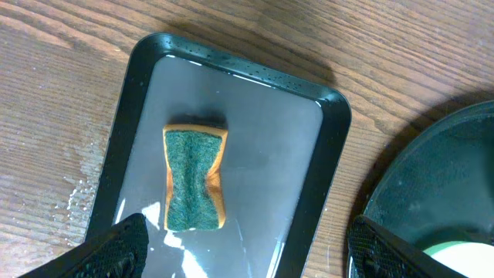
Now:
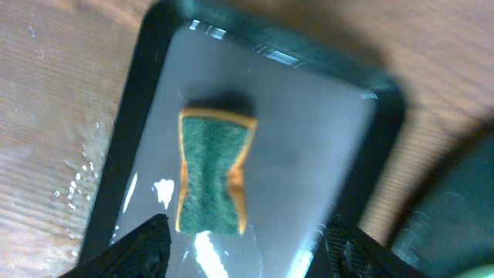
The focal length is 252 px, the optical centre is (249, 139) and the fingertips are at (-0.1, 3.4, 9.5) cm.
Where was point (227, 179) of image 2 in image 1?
[205, 181]
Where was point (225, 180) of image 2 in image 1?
[204, 182]
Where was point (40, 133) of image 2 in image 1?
[40, 153]
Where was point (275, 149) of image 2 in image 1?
[245, 154]
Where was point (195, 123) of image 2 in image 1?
[176, 135]
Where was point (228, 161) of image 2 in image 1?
[206, 166]
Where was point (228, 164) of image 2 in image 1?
[206, 168]
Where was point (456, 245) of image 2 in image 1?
[406, 227]
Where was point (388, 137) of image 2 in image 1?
[339, 138]
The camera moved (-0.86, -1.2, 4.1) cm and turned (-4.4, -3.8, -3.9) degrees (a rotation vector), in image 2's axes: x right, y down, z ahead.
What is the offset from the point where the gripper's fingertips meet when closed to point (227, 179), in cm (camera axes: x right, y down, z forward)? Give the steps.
Match in image 1: (205, 181)
Lens distortion: small
Without the rotation = (205, 181) rotated by (4.4, 3.8, 3.9) degrees = (220, 159)
Shift in y = 159 - 179 = -20 px
Pixels from centre = 159 - 139 = 20 px
Depth = (focal length * move down - pixels from centre * move ahead) / shift = (252 * (-1.2) - 20 * 4.1) / (-20) = (-302.4 - 82) / (-20) = -384.4 / (-20) = 19.2 cm
Right of the camera = (x - centre x) * depth / focal length = (227 - 249) * 19.2 / 252 = -1.7 cm
Down from the camera = (y - centre y) * depth / focal length = (179 - 139) * 19.2 / 252 = 3.0 cm
From the fingertips = (right, down, depth) - fingertips = (-1.7, 3.0, 19.2) - (-0.1, 3.4, 9.5) = (-1.6, -0.4, 9.7) cm
If I closed now, would that point be between the fingertips? no
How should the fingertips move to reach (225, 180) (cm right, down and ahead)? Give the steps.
Match in image 1: (204, 182)
Lens distortion: small
Without the rotation = (204, 182) rotated by (4.4, 3.8, 3.9) degrees = (219, 159)
Shift in y = 159 - 180 = -21 px
Pixels from centre = 159 - 139 = 20 px
Depth = (focal length * move down - pixels from centre * move ahead) / shift = (252 * (-1.2) - 20 * 4.1) / (-21) = (-302.4 - 82) / (-21) = -384.4 / (-21) = 18.3 cm
Right of the camera = (x - centre x) * depth / focal length = (225 - 249) * 18.3 / 252 = -1.7 cm
Down from the camera = (y - centre y) * depth / focal length = (180 - 139) * 18.3 / 252 = 3.0 cm
From the fingertips = (right, down, depth) - fingertips = (-1.7, 3.0, 18.3) - (-0.1, 3.4, 9.5) = (-1.6, -0.4, 8.8) cm
If I closed now, would that point be between the fingertips? no
